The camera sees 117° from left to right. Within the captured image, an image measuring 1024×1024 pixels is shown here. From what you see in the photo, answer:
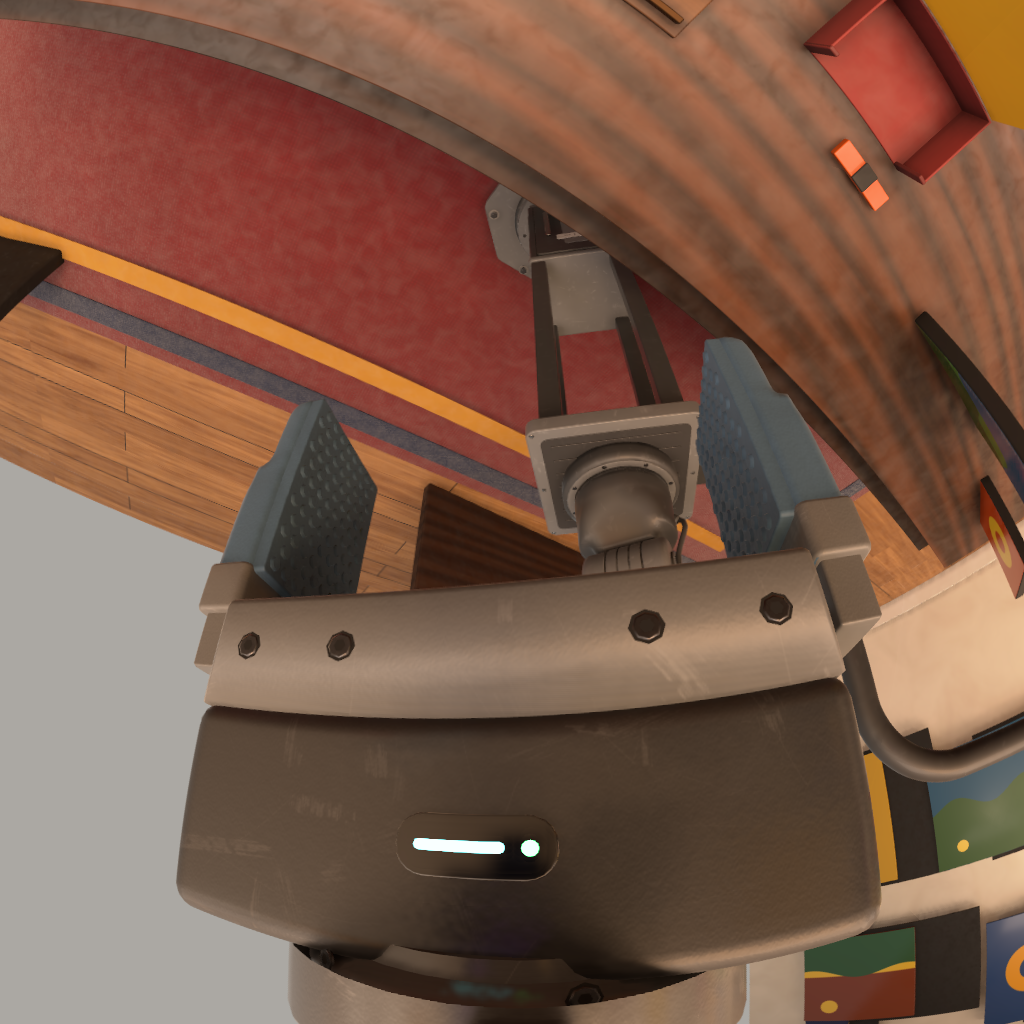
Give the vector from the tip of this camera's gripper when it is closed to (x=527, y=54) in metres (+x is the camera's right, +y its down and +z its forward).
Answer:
(0.012, -0.375, 0.181)

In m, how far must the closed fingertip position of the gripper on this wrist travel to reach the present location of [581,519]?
0.396

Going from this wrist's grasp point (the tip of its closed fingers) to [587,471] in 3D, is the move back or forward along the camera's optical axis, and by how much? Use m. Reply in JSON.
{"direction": "forward", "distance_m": 0.393}

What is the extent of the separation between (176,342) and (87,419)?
0.794m

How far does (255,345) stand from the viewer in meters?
1.396

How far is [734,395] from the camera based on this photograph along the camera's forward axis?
94mm

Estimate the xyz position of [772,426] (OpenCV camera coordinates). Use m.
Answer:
(0.049, -0.016, 0.085)

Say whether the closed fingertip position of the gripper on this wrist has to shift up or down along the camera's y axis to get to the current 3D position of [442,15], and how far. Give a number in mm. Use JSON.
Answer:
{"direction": "up", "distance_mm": 401}

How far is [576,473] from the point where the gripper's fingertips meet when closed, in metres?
0.405

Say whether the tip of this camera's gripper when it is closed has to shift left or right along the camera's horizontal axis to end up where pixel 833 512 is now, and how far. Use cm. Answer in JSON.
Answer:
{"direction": "right", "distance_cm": 5.1}

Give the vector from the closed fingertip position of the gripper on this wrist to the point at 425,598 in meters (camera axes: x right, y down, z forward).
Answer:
(-0.014, 0.036, -0.058)

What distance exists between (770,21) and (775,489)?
1.663ft

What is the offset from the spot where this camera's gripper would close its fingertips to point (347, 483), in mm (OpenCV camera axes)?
(-46, 16, 2)

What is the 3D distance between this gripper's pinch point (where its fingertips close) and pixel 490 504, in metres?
1.945

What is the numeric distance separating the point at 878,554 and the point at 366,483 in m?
3.172

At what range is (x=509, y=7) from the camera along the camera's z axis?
272 mm

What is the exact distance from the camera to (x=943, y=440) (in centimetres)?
65.5

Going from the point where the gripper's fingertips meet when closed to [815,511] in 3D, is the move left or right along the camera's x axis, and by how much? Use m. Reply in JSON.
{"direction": "right", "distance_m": 0.048}

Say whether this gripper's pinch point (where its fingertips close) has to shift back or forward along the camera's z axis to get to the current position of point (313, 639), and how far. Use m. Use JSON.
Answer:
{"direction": "back", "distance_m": 0.059}

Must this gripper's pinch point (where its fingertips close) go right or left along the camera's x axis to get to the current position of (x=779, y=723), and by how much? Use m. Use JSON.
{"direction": "right", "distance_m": 0.029}
